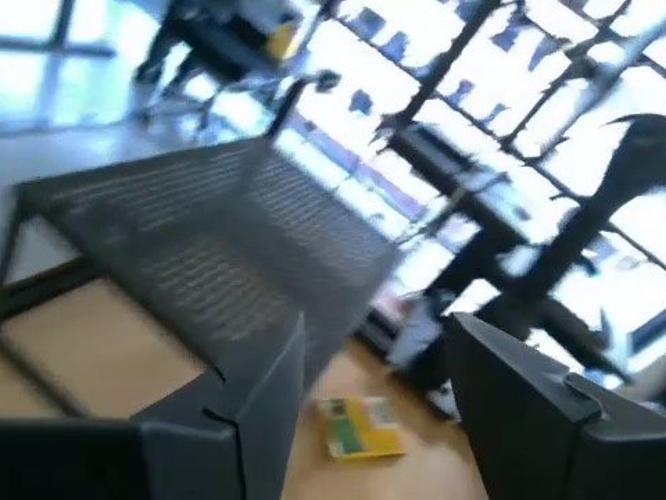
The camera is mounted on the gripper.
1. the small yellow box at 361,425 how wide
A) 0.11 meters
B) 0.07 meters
B
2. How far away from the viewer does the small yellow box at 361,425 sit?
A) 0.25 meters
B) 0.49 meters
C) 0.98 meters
B
